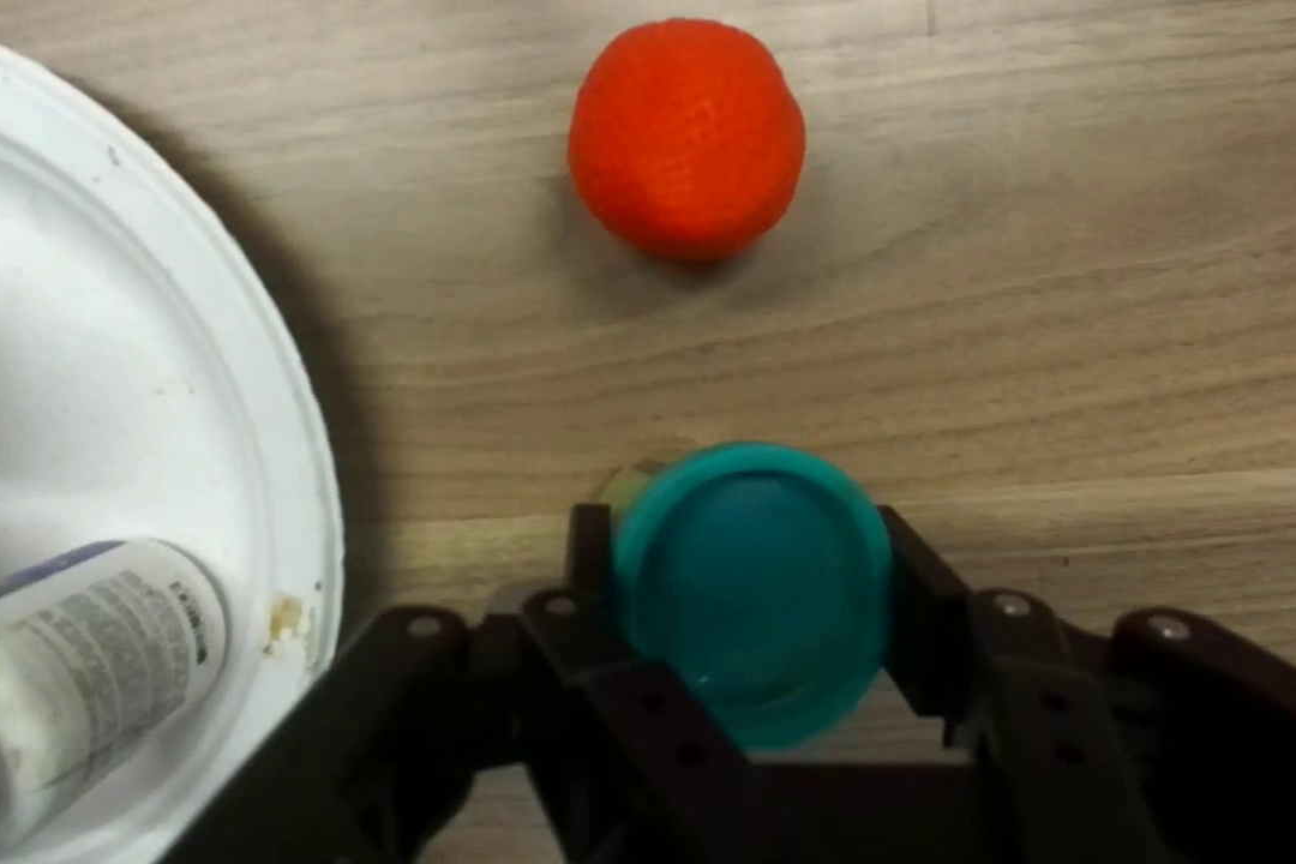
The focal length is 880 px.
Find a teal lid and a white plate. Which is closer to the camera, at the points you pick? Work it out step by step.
Teal lid: at (754, 541), depth ≈ 15.3 cm
White plate: at (108, 412), depth ≈ 20.9 cm
Compare the depths: 15.3 < 20.9
Closer to the camera: teal lid
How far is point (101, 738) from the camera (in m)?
0.167
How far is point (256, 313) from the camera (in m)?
0.183
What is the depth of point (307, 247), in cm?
20.2
